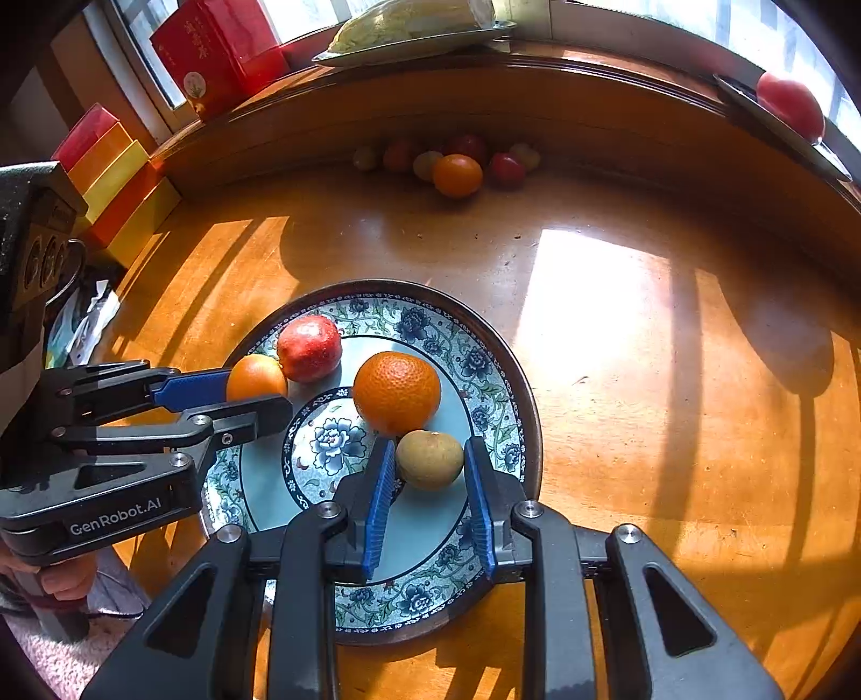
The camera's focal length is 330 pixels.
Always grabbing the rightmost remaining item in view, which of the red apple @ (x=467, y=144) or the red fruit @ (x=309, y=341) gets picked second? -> the red fruit
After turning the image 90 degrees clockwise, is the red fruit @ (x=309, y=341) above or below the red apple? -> above
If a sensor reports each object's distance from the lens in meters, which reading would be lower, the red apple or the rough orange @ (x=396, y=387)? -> the rough orange
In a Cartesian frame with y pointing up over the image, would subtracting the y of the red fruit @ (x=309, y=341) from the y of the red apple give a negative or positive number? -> positive
